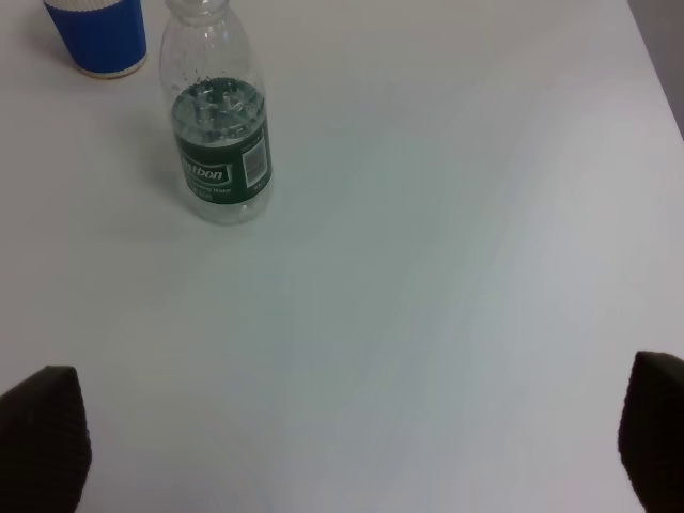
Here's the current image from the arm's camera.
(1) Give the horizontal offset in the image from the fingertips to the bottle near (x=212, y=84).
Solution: 0.07 m to the left.
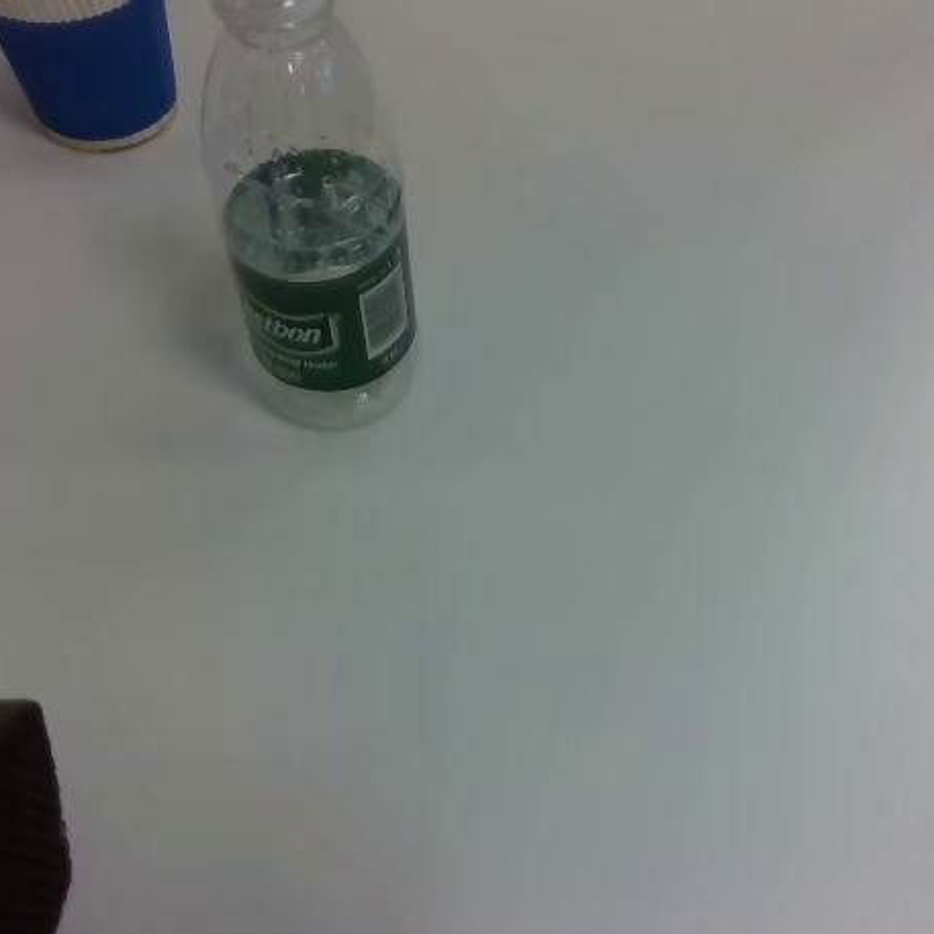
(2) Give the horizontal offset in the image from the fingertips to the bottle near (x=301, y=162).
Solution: 0.07 m to the left.
